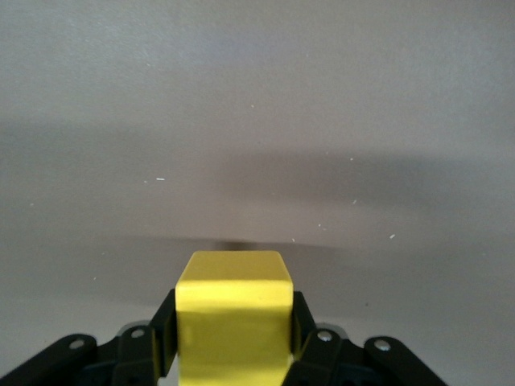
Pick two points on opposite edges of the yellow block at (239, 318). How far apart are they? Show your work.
Actual size ≈ 4.8 cm
Endpoints: (177, 318), (290, 318)
Size in the image = 290 − 177 = 113 px
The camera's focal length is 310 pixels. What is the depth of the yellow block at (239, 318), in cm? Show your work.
Distance = focal length × actual size / size in the image = 310 × 4.8 / 113 = 13.2 cm
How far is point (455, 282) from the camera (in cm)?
20.6
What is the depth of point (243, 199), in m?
0.190
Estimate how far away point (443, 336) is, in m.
0.218
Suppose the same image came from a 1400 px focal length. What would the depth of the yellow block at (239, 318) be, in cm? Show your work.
Distance = focal length × actual size / size in the image = 1400 × 4.8 / 113 = 59.5 cm
